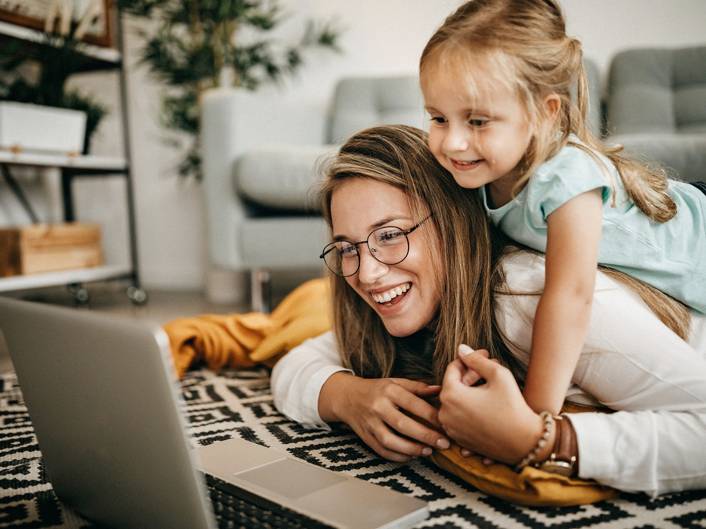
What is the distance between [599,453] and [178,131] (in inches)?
100

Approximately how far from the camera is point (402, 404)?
2.32 feet

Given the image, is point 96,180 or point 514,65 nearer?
point 514,65

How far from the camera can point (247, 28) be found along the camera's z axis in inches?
106

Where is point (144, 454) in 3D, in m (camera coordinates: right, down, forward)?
(-0.17, 0.15, 0.45)

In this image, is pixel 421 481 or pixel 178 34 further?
pixel 178 34

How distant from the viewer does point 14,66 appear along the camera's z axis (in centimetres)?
203

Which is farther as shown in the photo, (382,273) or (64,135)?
(64,135)

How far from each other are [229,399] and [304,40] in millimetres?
2020

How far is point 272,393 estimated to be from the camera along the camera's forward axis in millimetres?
1042

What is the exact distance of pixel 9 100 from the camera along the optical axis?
6.45 feet

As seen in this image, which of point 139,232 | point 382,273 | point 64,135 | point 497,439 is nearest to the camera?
point 497,439

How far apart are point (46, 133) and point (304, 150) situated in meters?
0.96

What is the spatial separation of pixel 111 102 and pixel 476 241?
105 inches

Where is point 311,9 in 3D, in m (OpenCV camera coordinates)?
(-0.20, -1.19, 2.63)

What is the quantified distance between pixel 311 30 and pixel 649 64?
143cm

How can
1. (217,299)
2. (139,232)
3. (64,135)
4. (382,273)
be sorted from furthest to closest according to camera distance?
(139,232), (217,299), (64,135), (382,273)

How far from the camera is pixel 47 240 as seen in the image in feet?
6.70

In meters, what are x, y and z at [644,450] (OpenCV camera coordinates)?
(0.30, 0.19, 0.59)

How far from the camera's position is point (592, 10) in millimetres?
2309

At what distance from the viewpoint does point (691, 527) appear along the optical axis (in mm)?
554

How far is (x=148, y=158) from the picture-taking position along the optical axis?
9.46 feet

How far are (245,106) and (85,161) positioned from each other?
0.74 m
